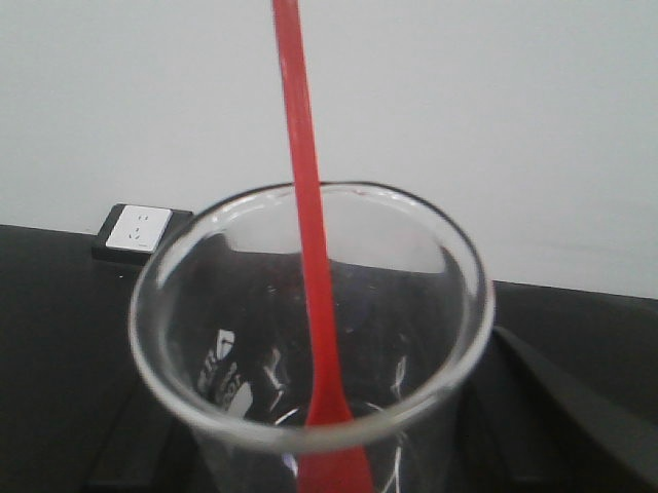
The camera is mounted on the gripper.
* **less depth (point [131, 16] vs point [20, 212]):** point [131, 16]
* **point [369, 401] z-depth:** 13 centimetres
* **distance between point [117, 83] and point [20, 212]:** 36 centimetres
